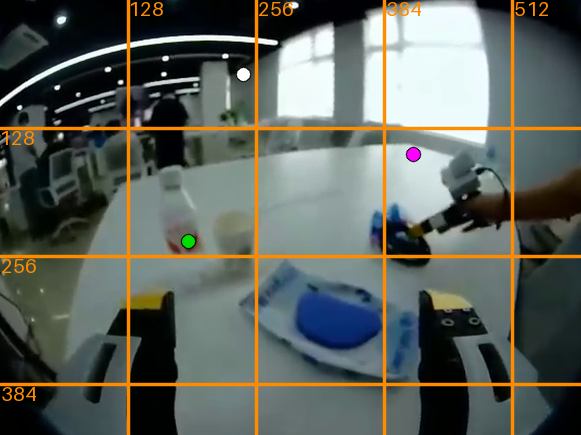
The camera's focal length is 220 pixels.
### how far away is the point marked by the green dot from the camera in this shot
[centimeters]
26.5 cm

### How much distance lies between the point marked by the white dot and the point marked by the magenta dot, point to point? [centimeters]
574.5 cm

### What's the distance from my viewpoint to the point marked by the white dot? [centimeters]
514.9 cm

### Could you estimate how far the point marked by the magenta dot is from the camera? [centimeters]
135.1 cm

